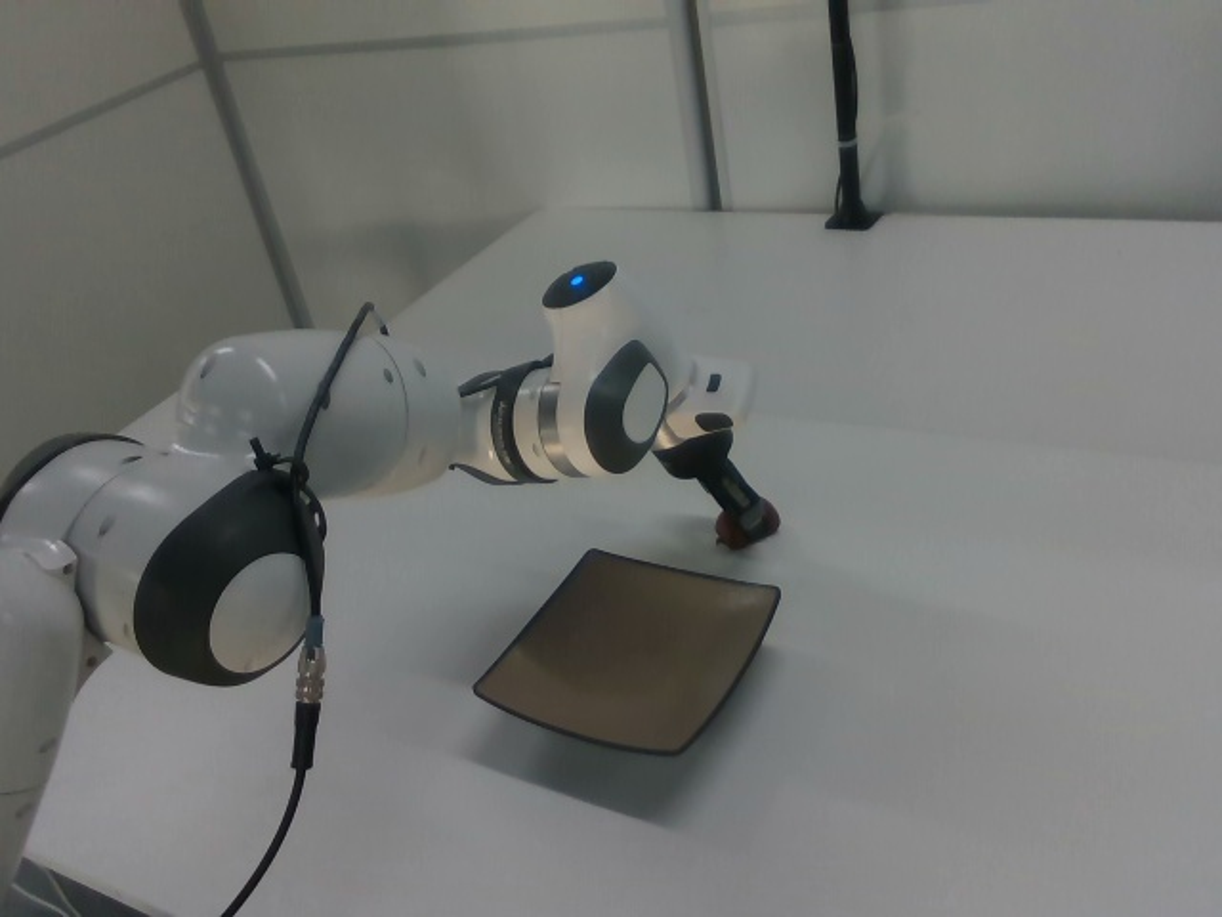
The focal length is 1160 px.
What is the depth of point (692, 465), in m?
1.069
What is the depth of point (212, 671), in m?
0.603
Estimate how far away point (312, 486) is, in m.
0.690
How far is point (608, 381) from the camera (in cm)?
92.2
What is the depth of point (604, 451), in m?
0.921
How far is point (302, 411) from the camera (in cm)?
66.9
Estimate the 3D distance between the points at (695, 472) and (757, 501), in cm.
6.4
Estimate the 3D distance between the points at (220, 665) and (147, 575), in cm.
5.9
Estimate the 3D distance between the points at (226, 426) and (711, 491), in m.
0.557
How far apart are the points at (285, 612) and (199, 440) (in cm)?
12.1
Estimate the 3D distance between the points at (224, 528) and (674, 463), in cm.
54.0
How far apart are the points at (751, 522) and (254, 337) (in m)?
0.575
